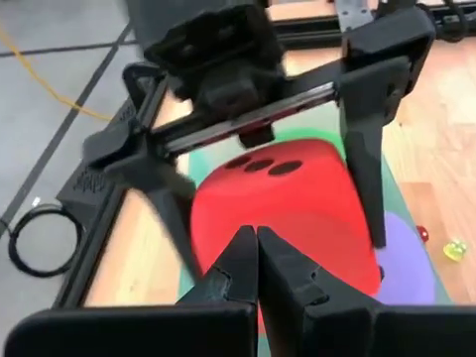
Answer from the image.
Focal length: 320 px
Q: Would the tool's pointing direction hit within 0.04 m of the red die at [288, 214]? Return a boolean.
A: True
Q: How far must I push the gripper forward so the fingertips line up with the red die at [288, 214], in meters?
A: The red die at [288, 214]: 0.027 m.
